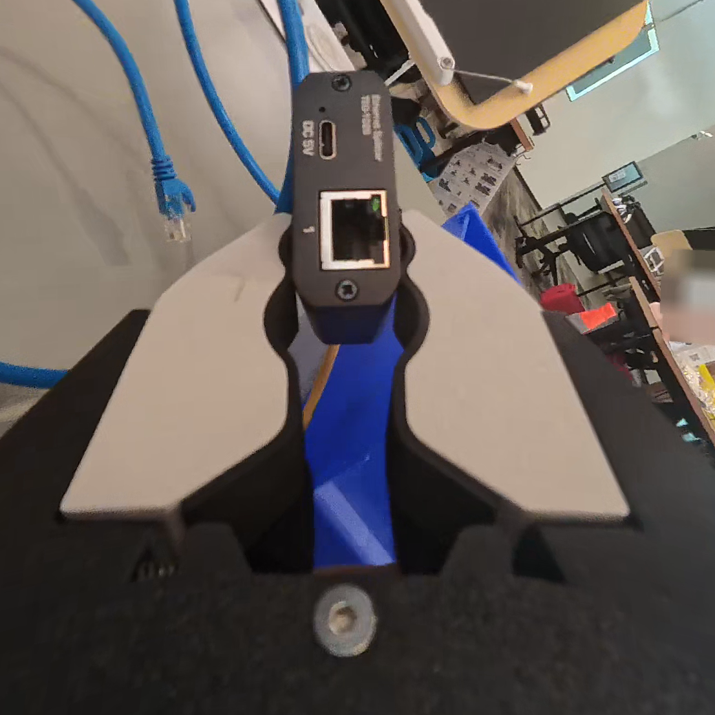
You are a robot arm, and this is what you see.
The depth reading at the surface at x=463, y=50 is 43.4 cm.
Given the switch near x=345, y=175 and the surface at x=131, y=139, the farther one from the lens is the surface at x=131, y=139.
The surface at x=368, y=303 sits 9.9 cm from the camera.
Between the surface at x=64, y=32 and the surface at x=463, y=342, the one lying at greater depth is the surface at x=64, y=32.
